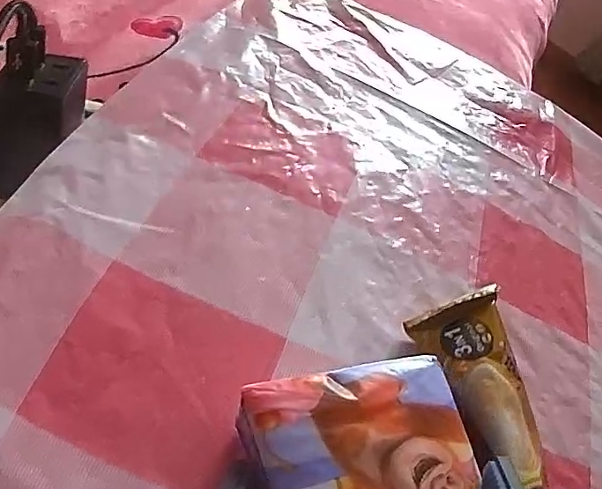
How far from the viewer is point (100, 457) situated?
116mm

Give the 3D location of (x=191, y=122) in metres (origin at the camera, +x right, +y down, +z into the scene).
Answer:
(-0.043, -0.048, 0.205)

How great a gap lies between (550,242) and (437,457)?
0.505ft

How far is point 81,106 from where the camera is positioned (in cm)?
23.3

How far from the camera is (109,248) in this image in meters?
0.156

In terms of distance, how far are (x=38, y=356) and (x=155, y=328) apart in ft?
0.110

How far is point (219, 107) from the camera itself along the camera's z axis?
215 millimetres

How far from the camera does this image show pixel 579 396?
174 millimetres

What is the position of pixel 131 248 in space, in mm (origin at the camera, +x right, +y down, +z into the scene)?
(-51, 0, 159)

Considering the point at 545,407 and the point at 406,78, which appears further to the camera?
the point at 406,78

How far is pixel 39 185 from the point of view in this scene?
0.540 feet

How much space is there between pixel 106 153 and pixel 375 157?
108mm

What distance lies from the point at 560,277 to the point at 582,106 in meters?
2.087

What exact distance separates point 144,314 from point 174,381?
0.070 feet

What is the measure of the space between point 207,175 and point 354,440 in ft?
0.367

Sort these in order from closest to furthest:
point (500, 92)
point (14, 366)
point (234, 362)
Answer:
point (14, 366), point (234, 362), point (500, 92)

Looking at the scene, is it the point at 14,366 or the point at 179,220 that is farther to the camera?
the point at 179,220

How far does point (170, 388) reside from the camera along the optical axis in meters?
0.133

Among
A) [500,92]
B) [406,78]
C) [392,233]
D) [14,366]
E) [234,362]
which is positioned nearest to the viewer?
[14,366]

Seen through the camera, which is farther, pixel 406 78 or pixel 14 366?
pixel 406 78

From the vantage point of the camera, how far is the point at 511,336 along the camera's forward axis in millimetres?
182

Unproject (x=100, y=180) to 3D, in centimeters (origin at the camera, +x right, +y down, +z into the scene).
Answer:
(-6.7, -2.3, 17.2)

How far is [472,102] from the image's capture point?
11.44 inches
